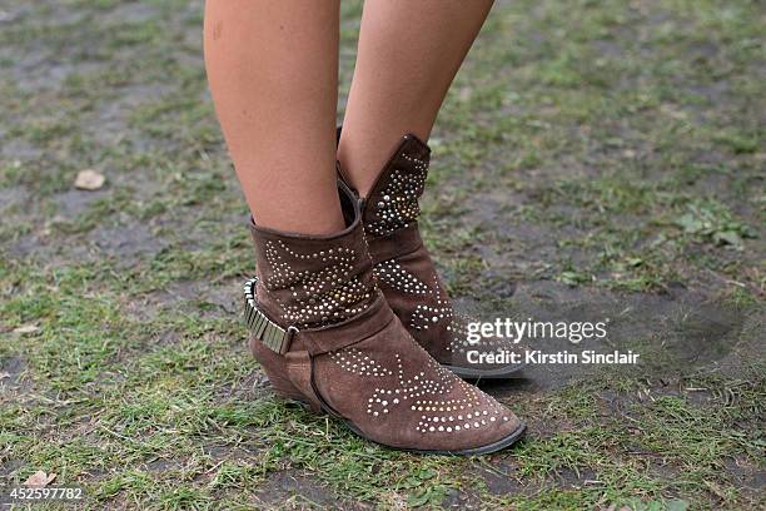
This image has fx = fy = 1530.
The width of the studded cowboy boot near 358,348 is 0.1m.
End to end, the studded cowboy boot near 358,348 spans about 0.3m.
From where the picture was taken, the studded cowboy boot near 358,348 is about 1.4m away.
